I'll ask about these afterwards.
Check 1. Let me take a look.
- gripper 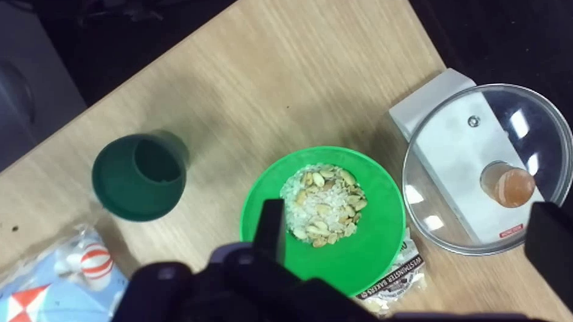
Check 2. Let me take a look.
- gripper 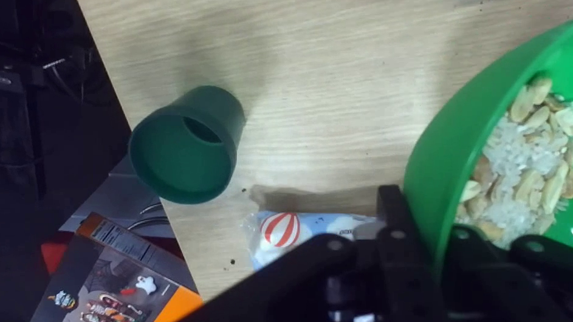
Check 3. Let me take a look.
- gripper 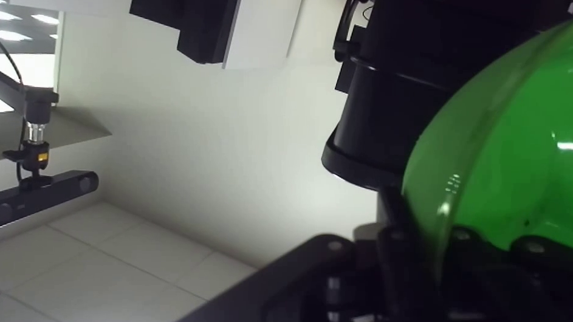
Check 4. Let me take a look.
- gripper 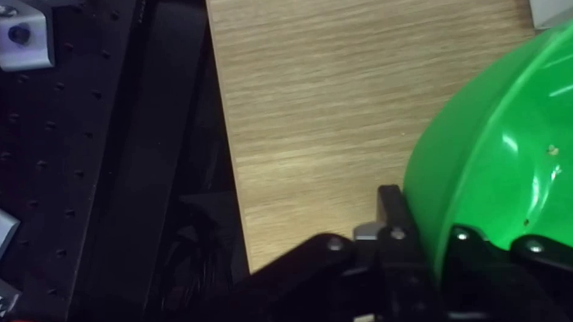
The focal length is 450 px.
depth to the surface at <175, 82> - 29 cm
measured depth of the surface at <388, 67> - 24 cm
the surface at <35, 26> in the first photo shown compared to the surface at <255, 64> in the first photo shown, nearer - the surface at <255, 64> in the first photo shown
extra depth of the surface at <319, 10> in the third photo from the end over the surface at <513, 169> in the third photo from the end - 16 cm
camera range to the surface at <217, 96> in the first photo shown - 46 cm
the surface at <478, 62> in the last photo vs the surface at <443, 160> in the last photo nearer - the surface at <443, 160> in the last photo
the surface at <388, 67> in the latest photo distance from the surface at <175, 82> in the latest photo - 13 cm
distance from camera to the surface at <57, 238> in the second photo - 77 cm
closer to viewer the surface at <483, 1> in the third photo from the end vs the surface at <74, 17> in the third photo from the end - the surface at <483, 1> in the third photo from the end
